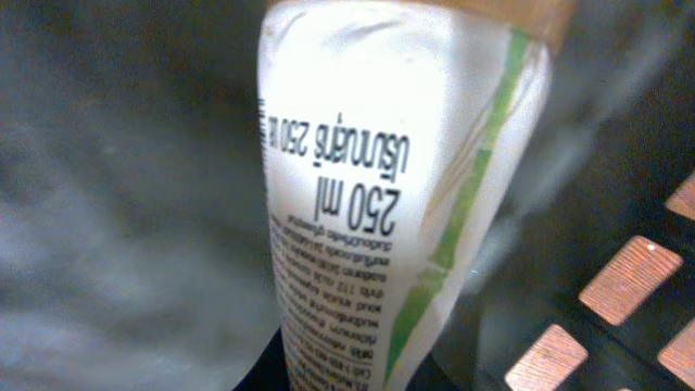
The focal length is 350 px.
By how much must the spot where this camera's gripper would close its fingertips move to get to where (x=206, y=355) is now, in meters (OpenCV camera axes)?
(-0.043, 0.015, 0.012)

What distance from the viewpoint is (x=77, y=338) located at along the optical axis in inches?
3.79

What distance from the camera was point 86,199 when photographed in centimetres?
8.3

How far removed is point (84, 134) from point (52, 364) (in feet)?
0.22

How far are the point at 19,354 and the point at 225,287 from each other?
57 mm

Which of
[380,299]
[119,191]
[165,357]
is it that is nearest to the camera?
[380,299]

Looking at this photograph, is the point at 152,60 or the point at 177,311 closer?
the point at 152,60

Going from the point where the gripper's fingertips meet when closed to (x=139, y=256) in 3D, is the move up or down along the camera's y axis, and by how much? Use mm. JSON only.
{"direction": "up", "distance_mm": 18}

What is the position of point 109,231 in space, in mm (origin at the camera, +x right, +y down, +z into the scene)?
(-60, 9, 87)

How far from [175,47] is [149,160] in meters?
0.03

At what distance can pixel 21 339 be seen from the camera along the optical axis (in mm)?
93

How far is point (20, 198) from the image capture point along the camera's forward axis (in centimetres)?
8.0

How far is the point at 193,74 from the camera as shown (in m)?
0.08

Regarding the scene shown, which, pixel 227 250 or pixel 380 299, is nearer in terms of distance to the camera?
pixel 380 299

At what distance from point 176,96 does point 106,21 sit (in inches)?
0.73

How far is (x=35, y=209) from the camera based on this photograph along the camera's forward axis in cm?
8.1

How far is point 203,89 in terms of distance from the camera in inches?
3.13

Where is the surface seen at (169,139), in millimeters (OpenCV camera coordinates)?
(-42, -13, 82)

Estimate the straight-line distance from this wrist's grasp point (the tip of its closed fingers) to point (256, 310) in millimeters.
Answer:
28

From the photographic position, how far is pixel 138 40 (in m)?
0.07

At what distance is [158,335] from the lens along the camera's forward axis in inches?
3.98

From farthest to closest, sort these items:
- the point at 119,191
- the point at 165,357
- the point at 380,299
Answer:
the point at 165,357 > the point at 119,191 > the point at 380,299

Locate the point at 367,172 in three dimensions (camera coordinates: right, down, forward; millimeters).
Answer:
(3, -4, 53)

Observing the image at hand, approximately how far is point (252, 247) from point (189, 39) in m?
0.05

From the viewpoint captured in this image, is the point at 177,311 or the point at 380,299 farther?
the point at 177,311
